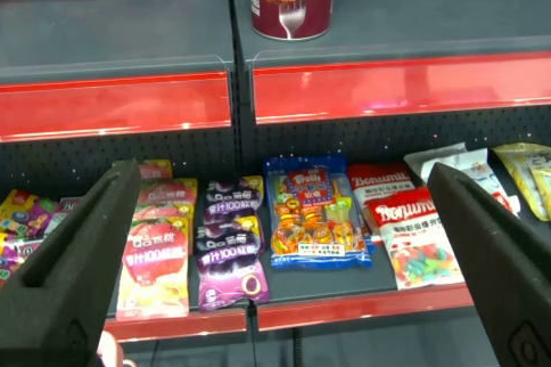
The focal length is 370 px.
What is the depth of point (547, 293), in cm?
7.6
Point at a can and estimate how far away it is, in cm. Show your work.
Position in the image: (290, 1)
Endpoints: (252, 10), (331, 10)
Size in pixels = 331 - 252 = 79 px
Real size ≈ 6.0 cm
Distance = focal length × real size / size in pixels = 370 × 6.0 / 79 = 28.1 cm
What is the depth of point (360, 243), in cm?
60.0
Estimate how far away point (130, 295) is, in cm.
56.5
